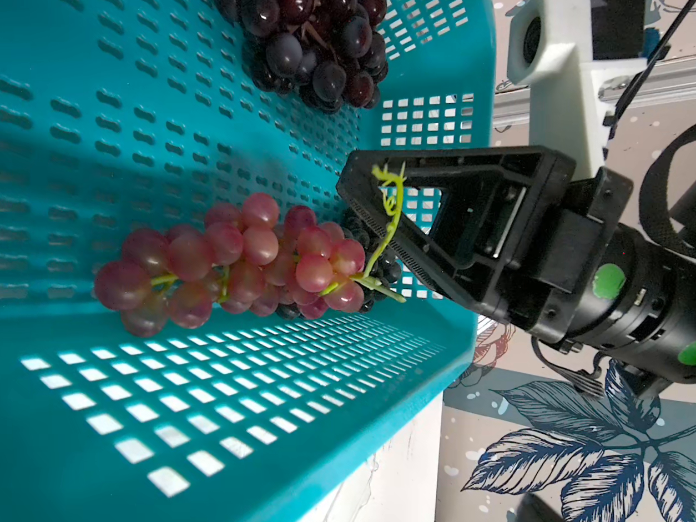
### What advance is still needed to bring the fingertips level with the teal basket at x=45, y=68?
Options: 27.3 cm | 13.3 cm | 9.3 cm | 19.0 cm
9.3 cm

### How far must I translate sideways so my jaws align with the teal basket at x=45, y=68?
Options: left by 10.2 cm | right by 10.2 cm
left by 10.2 cm

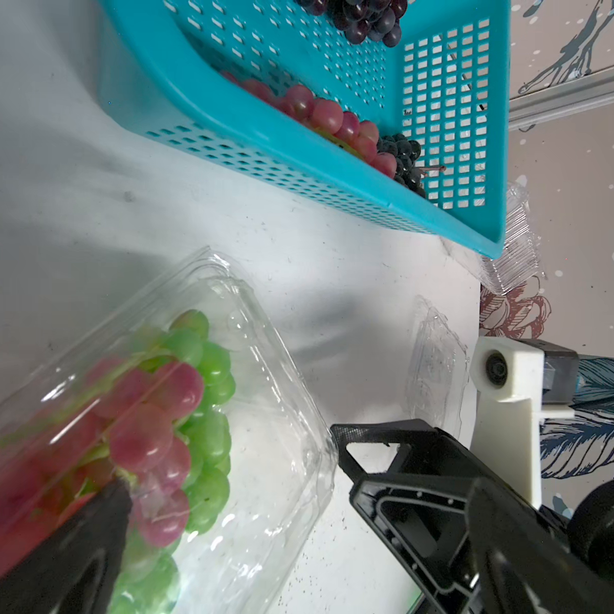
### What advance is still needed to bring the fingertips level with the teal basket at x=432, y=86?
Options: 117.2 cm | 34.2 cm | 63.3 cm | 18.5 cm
34.2 cm

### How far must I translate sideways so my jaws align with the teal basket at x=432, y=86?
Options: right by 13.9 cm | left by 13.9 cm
right by 13.9 cm

